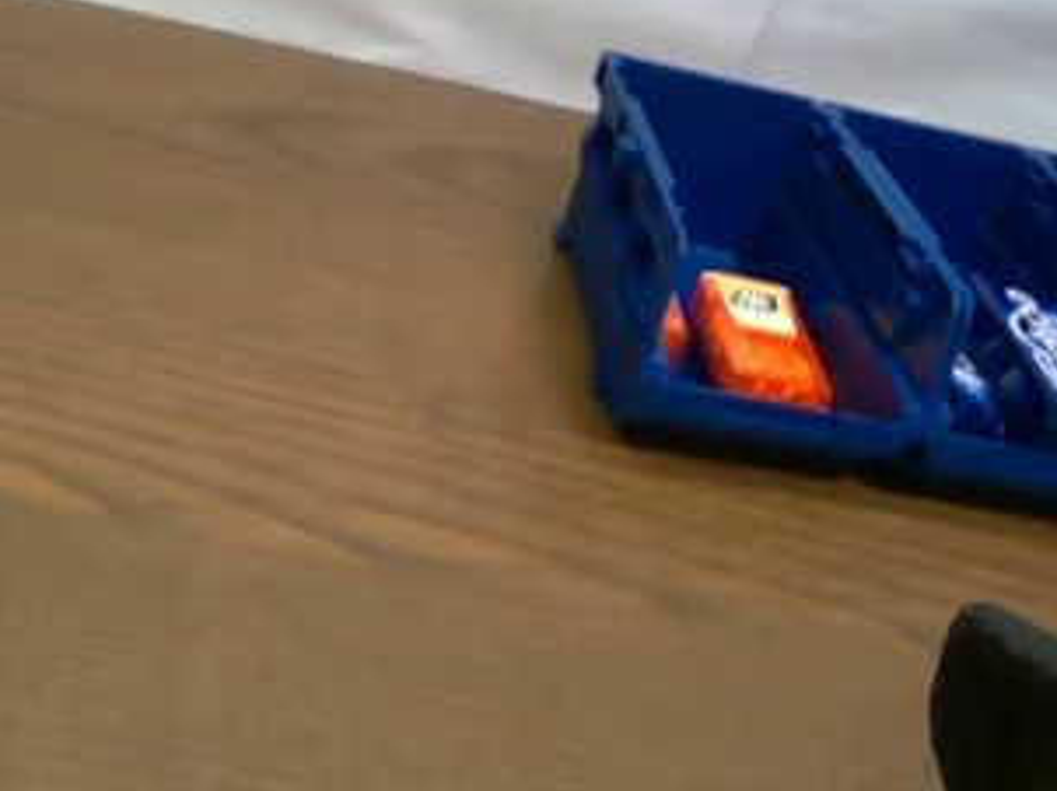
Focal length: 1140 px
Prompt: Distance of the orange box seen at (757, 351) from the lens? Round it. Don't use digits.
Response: forty centimetres

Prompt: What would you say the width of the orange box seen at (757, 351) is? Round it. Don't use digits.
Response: four centimetres

